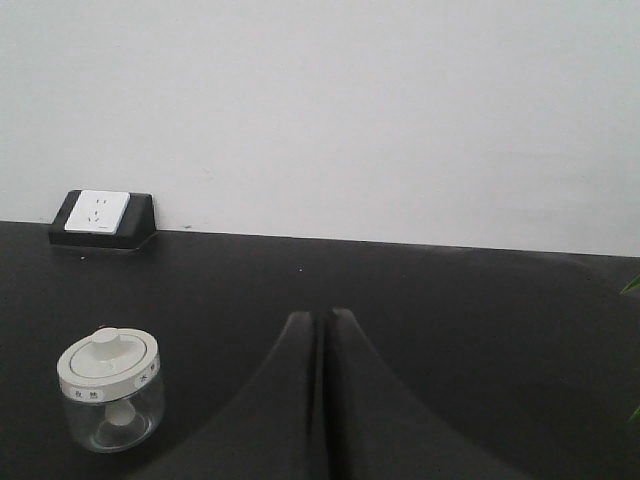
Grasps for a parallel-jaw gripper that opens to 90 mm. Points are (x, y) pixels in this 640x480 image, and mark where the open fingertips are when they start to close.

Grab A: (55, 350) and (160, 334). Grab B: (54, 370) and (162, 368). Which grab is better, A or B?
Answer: B

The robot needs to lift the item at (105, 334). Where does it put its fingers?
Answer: [[52, 381], [165, 352]]

